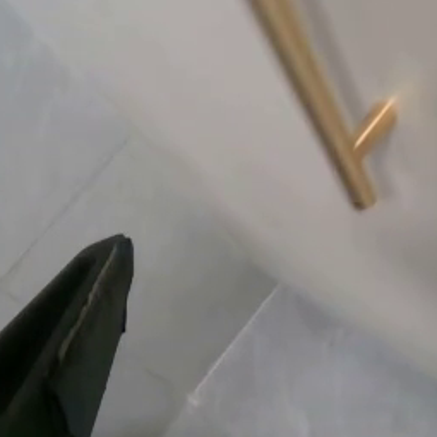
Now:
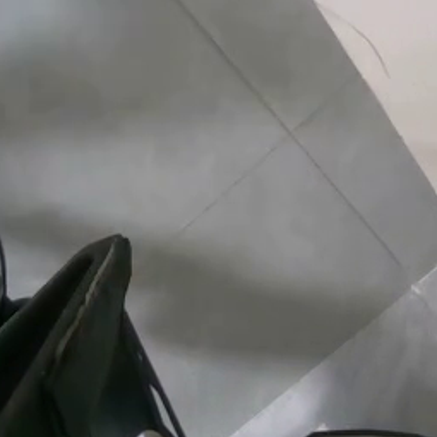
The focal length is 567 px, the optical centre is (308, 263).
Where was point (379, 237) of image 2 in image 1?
[139, 364]
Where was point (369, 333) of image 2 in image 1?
out of view
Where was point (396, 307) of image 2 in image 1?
[177, 426]
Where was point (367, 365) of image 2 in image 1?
out of view
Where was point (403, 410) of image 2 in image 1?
out of view
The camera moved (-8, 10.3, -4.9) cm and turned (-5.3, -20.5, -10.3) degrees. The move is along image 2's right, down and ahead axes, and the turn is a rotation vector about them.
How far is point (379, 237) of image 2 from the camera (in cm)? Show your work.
Same point in image 1: (139, 364)
Lens distortion: small
Without the rotation = (139, 364) rotated by (5.3, 20.5, 10.3) degrees = (337, 295)
Disparity in y = 295 - 237 = 58 px
Pixels from centre = 295 - 263 = 32 px
Depth = (focal length × move down - pixels from centre × move ahead) / disparity = (567 × 10.3 - 32 × (-4.9)) / 58 = (5840.1 - (-156.8)) / 58 = 5996.9 / 58 = 103.4 cm
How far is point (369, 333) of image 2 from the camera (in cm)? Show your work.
Same point in image 1: out of view, so can't triangulate
Estimated depth ≈ 119.3 cm
